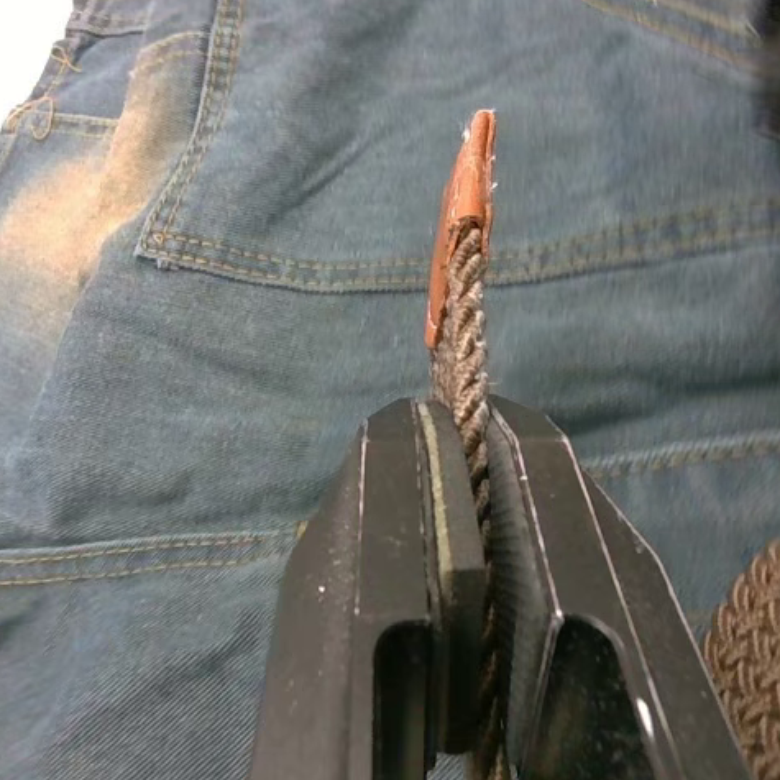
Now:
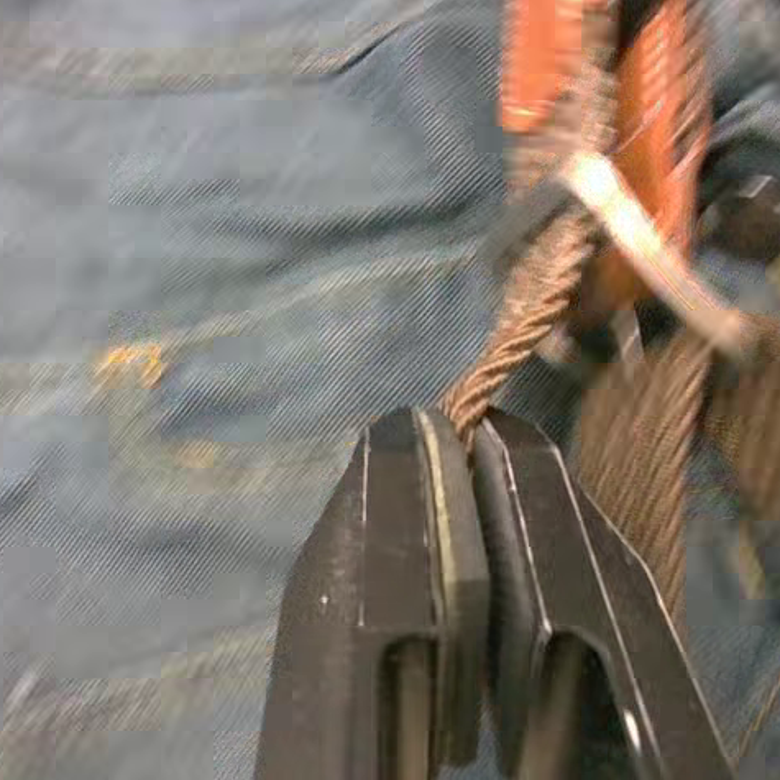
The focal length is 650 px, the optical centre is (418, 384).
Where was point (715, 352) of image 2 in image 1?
out of view
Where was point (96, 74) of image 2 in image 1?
[311, 281]
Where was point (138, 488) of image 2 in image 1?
hidden
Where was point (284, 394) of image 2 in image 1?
hidden
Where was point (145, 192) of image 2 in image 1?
[349, 382]
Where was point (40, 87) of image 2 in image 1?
[264, 293]
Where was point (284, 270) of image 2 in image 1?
hidden
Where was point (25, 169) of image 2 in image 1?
[246, 361]
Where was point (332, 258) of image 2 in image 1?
hidden
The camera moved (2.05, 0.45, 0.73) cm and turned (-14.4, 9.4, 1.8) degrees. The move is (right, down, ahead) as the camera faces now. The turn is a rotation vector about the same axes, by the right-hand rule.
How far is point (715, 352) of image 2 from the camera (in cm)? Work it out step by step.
Same point in image 1: out of view, so can't triangulate
Estimated depth ≈ 8.9 cm
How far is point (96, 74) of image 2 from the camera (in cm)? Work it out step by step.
Same point in image 1: (311, 281)
Lens distortion: small
Corrected for the turn = (311, 281) rotated by (14.4, -9.4, -1.8) degrees = (177, 99)
Disparity in x = 177 - 96 = 81 px
Pixels from centre = 177 - 418 = -241 px
Depth = (focal length · move right - pixels from centre · move ahead) / disparity = (650 · 2.05 - (-241) · 0.73) / 81 = (1332.5 - (-175.93)) / 81 = 1508.43 / 81 = 18.6 cm
